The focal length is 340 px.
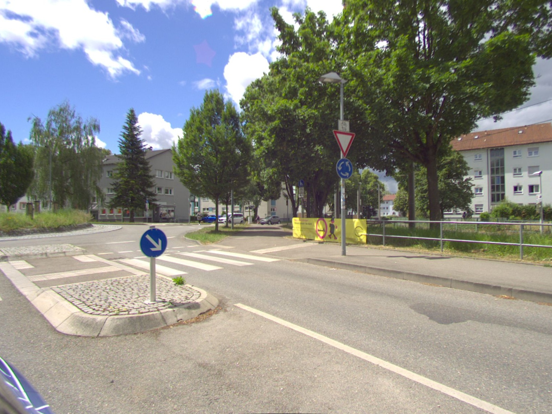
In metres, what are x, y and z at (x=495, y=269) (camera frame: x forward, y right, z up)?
(7.06, 4.60, -1.27)

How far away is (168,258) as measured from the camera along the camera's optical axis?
11.1 meters

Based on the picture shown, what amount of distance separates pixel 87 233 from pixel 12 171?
21093 millimetres

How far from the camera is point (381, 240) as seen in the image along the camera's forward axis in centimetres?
1251

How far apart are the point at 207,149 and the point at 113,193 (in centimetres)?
4481

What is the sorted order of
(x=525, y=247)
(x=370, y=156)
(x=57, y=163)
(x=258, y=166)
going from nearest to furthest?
1. (x=525, y=247)
2. (x=370, y=156)
3. (x=258, y=166)
4. (x=57, y=163)

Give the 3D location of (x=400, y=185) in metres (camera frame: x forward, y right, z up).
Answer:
(50.99, 18.64, 3.16)

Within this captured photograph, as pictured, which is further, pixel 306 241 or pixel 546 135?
pixel 546 135

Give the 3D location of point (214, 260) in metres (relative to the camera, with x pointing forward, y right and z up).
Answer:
(10.41, -1.83, -1.56)

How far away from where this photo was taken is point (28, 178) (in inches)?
1505

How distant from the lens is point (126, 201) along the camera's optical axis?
48.7 m

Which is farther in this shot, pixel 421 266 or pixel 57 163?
pixel 57 163

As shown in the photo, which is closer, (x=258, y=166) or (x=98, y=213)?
(x=258, y=166)

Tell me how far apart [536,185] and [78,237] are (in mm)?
58449

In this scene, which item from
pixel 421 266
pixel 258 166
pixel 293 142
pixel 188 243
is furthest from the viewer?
pixel 258 166

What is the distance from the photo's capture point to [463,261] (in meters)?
8.25

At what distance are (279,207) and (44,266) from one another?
69227mm

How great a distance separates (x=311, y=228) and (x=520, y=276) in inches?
347

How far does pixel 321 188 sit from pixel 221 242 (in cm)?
1343

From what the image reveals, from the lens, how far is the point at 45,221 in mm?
23192

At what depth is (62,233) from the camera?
22.1m

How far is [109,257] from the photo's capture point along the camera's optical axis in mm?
11732

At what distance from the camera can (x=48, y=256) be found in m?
11.4
